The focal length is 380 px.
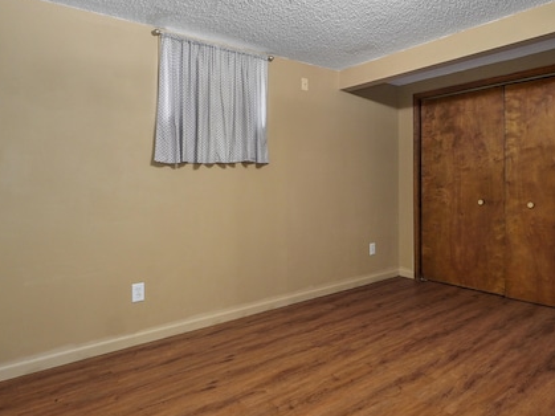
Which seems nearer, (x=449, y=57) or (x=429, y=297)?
(x=449, y=57)

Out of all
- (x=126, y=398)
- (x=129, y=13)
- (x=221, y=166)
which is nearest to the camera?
(x=126, y=398)

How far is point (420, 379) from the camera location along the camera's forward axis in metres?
2.14

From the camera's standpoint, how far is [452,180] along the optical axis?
12.7 ft

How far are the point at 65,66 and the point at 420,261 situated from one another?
12.2 ft

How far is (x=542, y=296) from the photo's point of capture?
3247mm

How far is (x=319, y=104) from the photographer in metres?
3.69

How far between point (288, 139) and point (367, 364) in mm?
2006

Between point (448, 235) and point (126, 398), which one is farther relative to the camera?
point (448, 235)

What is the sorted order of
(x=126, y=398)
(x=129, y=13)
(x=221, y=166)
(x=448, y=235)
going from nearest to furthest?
(x=126, y=398), (x=129, y=13), (x=221, y=166), (x=448, y=235)

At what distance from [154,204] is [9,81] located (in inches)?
43.2

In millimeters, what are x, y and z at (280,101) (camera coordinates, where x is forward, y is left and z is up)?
(3424, -35, 964)

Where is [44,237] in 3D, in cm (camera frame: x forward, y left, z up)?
(247, 140, -17)

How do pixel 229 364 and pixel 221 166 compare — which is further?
pixel 221 166

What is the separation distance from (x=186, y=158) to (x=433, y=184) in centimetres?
265

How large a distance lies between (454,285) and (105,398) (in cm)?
327

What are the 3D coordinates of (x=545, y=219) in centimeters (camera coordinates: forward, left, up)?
(319, -235, -10)

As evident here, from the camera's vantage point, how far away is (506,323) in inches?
113

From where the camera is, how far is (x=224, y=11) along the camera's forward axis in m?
2.46

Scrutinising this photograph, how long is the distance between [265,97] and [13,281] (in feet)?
7.12

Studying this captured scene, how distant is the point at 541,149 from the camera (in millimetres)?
3170

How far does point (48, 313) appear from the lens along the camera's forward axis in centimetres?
250

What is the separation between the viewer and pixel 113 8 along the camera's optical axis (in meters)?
2.48
